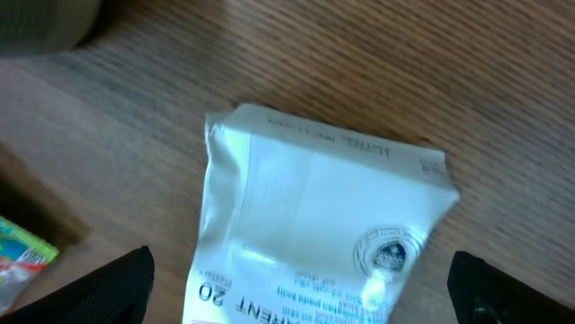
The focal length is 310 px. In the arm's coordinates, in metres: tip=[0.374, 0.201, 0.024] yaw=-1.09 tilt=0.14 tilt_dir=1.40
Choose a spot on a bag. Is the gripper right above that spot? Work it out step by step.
Bag: at (327, 197)
Going straight down, the gripper lands at: (303, 247)
Error right in the image ≈ 0.008 m
Error up in the image ≈ 0.018 m
Image right, in the arm's axes = (cos(yaw), sin(yaw)) = (cos(-1.09), sin(-1.09)) = (0.462, -0.887)
Image up, in the arm's axes = (-sin(yaw), cos(yaw)) = (0.887, 0.462)
Move = error right × image right + error up × image up = 0.008 × (0.462, -0.887) + 0.018 × (0.887, 0.462) = (0.020, 0.001) m
Goal = tip + move = (0.374, 0.201) + (0.020, 0.001) = (0.394, 0.202) m
Length of the move = √(0.020² + 0.001²) = 0.02002 m
Lined up (within 0.02 m)? 0.02002 ≥ 0.02, so no
